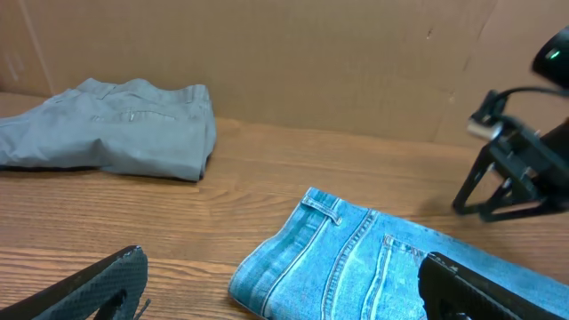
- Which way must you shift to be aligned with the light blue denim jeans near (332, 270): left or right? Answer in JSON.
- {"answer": "right"}
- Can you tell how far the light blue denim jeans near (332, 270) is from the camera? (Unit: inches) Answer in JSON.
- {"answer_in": 10.8}
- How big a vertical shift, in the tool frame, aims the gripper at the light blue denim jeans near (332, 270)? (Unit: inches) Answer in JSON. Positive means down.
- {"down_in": 5.6}
